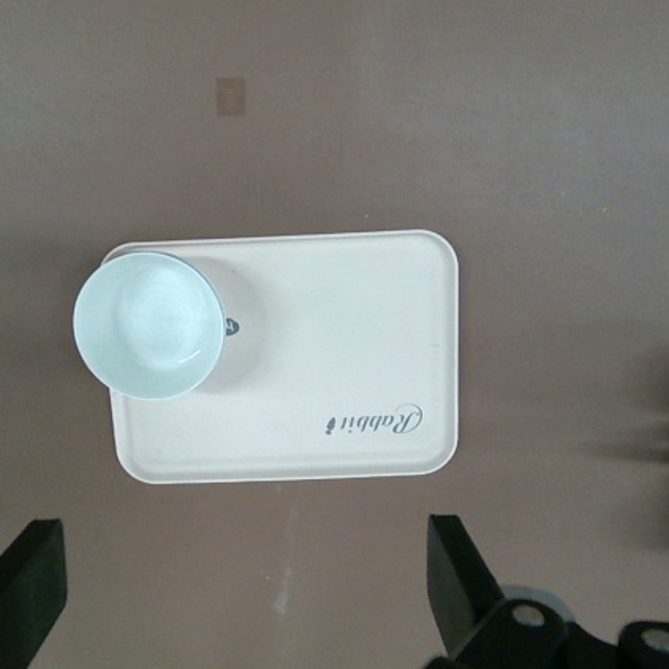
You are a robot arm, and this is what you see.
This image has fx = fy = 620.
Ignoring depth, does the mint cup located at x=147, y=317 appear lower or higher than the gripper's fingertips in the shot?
Higher.

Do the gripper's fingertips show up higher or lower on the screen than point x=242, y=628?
Higher.

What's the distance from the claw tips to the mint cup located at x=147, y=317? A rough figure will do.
37 cm.

